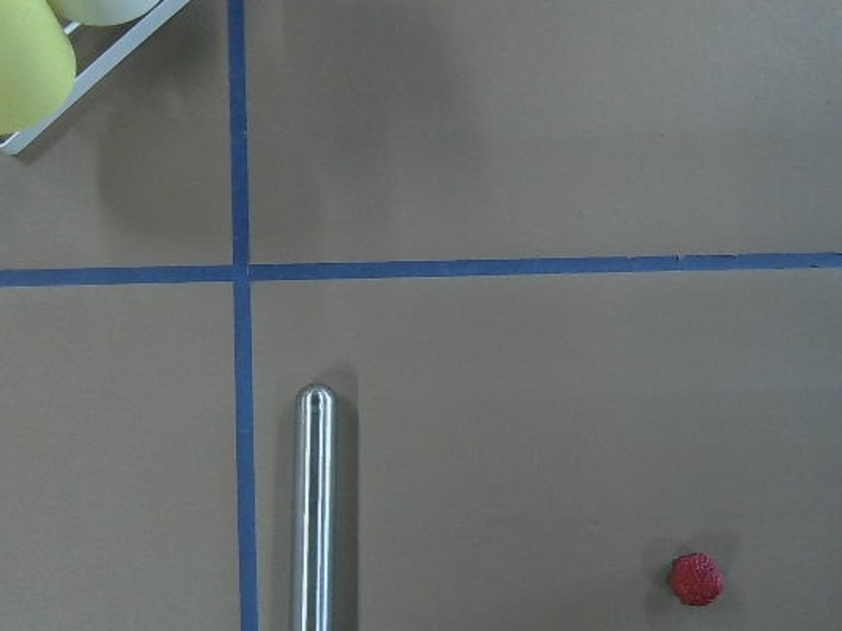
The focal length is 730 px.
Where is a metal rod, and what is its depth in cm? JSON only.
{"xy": [315, 400], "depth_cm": 41.5}
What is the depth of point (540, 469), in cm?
44.2
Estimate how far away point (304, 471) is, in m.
0.414
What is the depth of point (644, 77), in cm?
45.8
